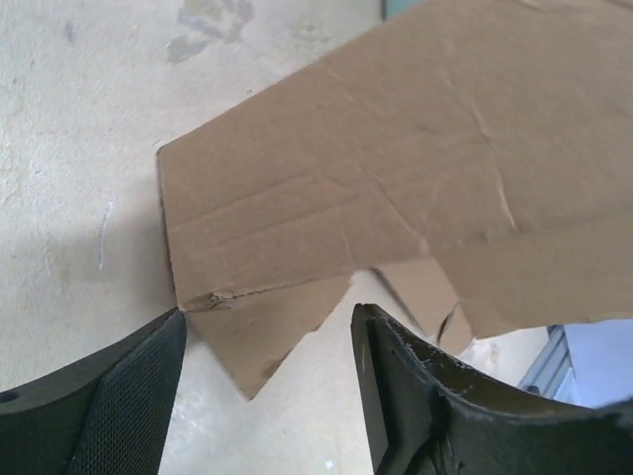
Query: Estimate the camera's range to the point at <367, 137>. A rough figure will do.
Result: 0.14 m
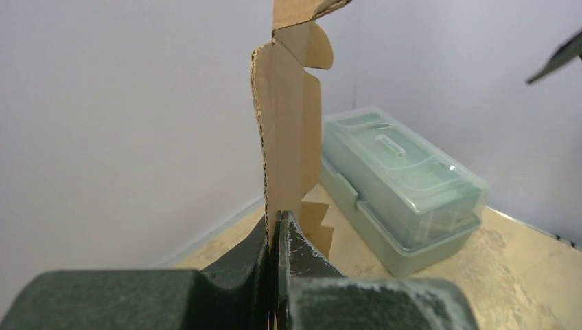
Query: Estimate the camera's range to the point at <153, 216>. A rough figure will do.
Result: 0.65 m
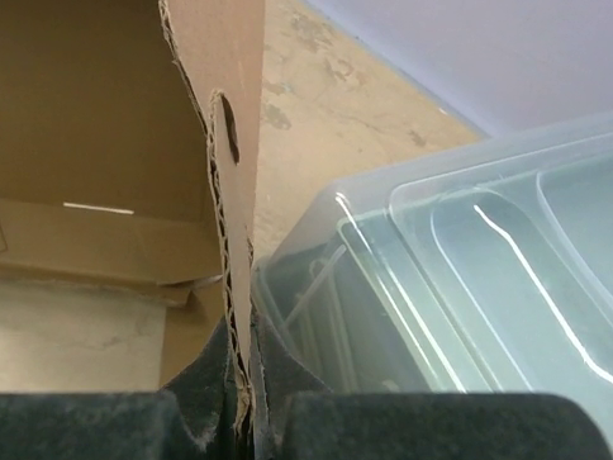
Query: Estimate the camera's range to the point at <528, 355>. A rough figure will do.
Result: 0.25 m
